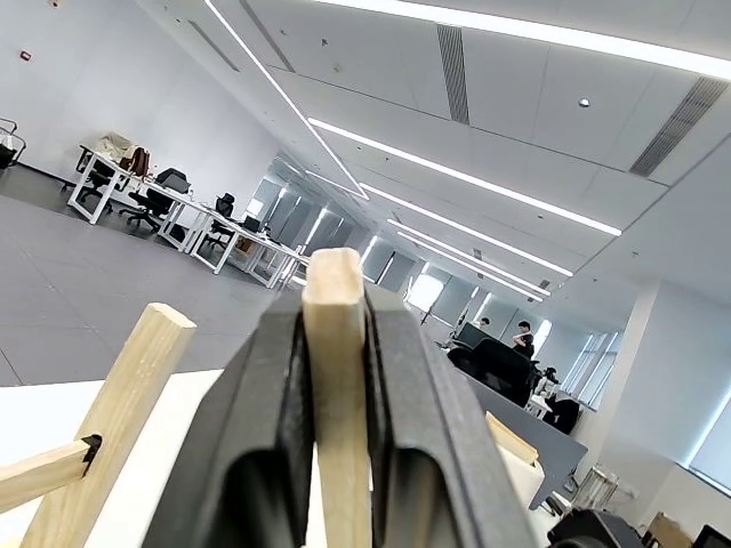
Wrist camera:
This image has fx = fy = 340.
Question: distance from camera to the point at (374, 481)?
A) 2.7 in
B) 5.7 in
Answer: A) 2.7 in

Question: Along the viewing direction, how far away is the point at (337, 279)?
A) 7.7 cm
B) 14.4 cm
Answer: A) 7.7 cm

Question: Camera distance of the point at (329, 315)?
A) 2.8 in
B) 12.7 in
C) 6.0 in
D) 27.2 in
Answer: A) 2.8 in

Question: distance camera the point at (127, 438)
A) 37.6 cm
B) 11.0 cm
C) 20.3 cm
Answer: C) 20.3 cm

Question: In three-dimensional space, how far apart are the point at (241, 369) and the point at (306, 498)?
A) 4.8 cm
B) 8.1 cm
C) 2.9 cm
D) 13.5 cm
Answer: C) 2.9 cm

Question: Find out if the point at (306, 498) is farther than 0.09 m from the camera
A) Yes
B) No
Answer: B) No

